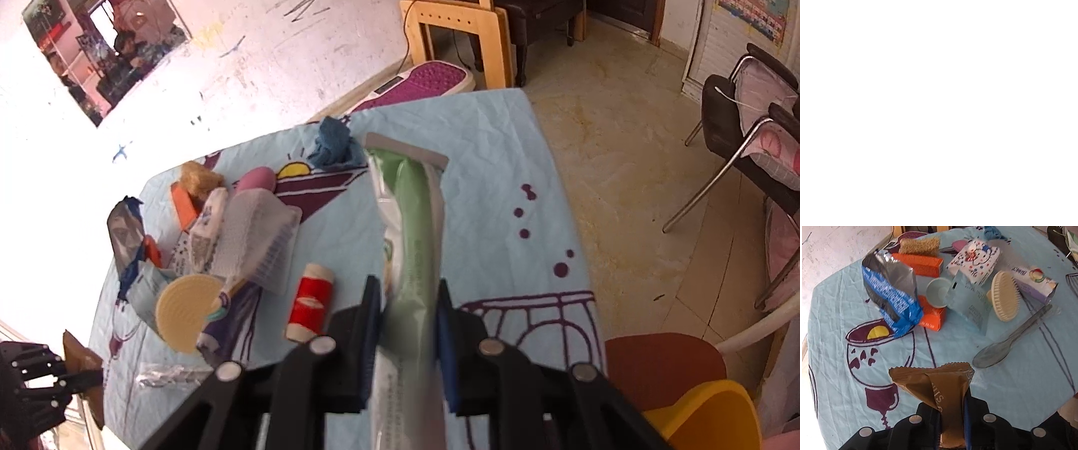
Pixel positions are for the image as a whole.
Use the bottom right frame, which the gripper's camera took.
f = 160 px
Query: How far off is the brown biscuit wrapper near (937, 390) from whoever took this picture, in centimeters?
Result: 8.7 cm
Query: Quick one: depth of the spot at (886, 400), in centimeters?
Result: 17.5 cm
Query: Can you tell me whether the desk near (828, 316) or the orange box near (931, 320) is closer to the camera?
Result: the orange box
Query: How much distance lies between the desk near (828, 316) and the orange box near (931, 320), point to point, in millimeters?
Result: 192 mm
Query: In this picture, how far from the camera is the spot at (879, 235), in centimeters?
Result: 134.1 cm
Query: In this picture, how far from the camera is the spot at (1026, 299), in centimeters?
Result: 22.6 cm
